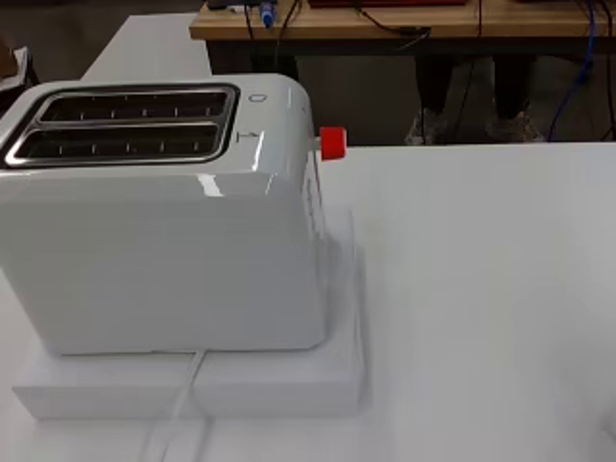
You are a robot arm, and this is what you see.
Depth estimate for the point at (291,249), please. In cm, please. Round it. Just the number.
41
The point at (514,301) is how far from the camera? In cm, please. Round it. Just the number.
58
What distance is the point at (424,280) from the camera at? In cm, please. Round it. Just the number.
60
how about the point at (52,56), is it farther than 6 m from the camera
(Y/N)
N
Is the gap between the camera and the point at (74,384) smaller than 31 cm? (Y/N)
N
